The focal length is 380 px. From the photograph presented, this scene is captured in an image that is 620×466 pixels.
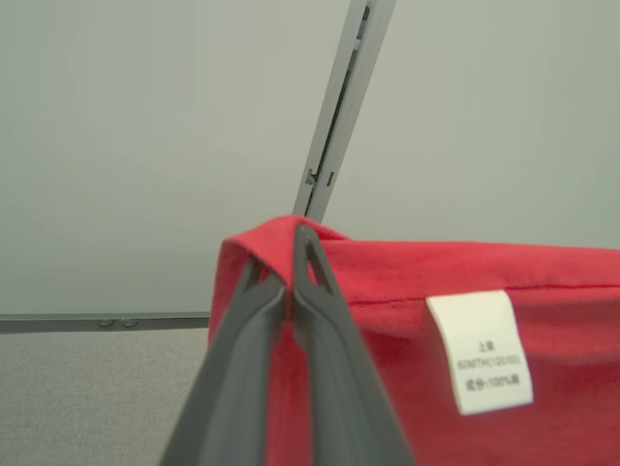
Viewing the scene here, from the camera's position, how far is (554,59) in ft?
2.581

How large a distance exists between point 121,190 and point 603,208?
4.053 ft

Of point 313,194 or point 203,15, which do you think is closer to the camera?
point 203,15

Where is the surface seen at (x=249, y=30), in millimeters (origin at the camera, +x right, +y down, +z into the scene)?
(-96, -328, 585)

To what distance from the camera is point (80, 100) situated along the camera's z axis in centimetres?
56.4

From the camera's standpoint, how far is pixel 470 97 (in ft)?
2.589

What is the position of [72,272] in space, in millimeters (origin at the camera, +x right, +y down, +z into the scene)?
(-499, 85, 747)

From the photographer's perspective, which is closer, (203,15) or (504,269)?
(504,269)

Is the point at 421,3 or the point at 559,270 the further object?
the point at 421,3

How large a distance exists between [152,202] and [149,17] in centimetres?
33.1

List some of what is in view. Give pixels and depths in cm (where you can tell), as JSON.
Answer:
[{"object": "garment", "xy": [553, 414]}, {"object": "white care label", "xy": [480, 353]}, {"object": "pale wall", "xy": [15, 128], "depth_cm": 55.5}]

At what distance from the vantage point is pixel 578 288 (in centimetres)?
15.4

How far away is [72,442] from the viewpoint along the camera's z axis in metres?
0.367

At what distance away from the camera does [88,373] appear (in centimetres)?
43.5

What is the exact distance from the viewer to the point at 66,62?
52.5 cm

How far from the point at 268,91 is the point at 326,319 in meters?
0.643

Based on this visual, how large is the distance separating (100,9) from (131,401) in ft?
1.760

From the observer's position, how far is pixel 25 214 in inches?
25.44
